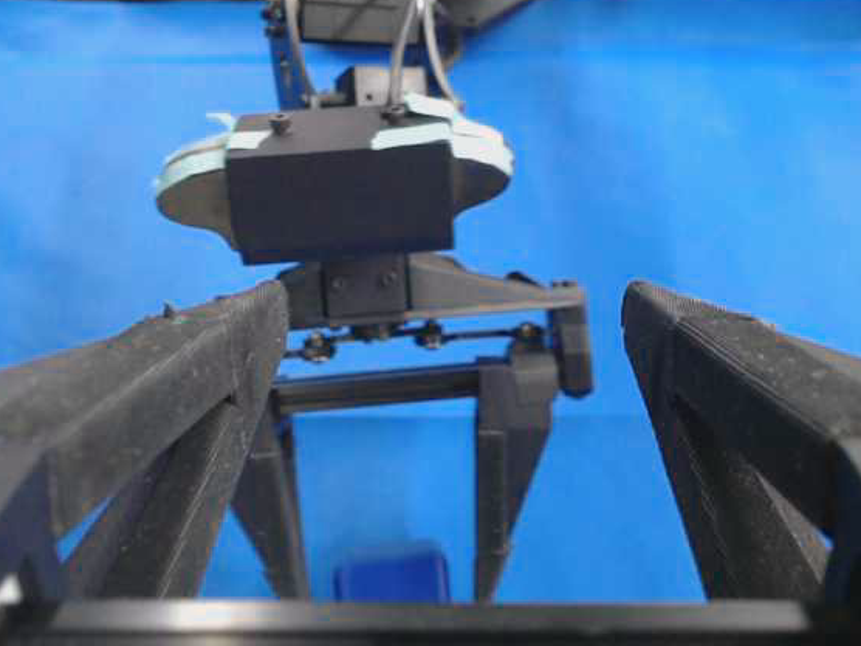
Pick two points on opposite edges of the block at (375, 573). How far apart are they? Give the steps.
True span ≈ 4.1 cm
Edges: (333, 573), (448, 573)
Span in pixels = 448 - 333 = 115 px
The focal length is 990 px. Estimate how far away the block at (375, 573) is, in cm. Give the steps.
Depth = focal length × true span / span in pixels = 990 × 4.1 / 115 = 35.3 cm
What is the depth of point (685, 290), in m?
0.500
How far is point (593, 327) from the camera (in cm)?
48.3
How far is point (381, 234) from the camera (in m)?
0.248
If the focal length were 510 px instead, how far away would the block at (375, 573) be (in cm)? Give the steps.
Depth = focal length × true span / span in pixels = 510 × 4.1 / 115 = 18.2 cm
